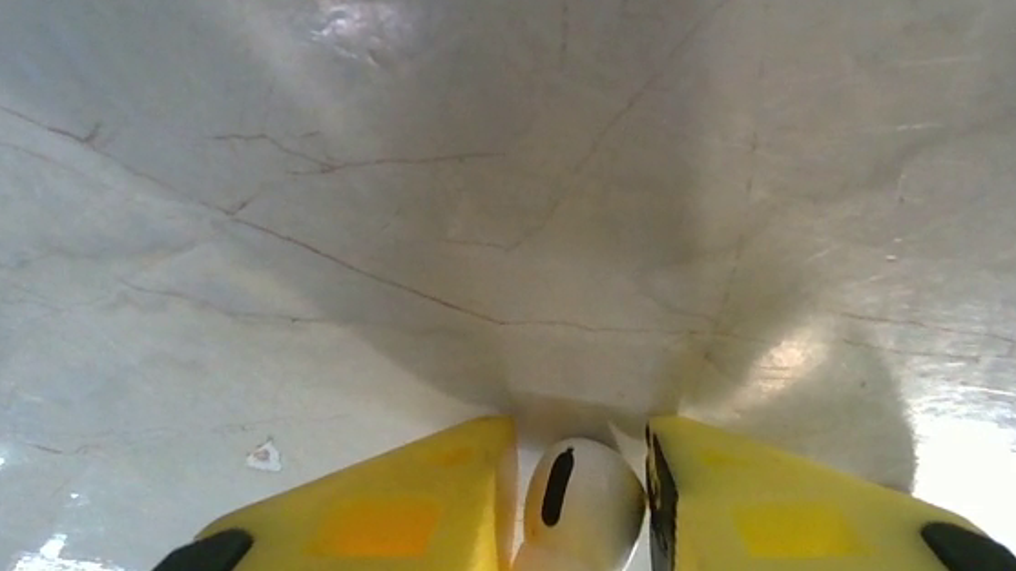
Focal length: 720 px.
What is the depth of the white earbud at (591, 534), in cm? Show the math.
Actual span ≈ 1.5 cm
Endpoints: (523, 522), (636, 543)
Span in the image = √((636 − 523)² + (543 − 522)²) = 115 px
Distance from the camera = focal length × actual span / span in the image = 720 × 1.5 / 115 = 9.4 cm
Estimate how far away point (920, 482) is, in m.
0.091
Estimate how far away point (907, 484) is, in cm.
9.2
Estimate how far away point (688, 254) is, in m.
0.069
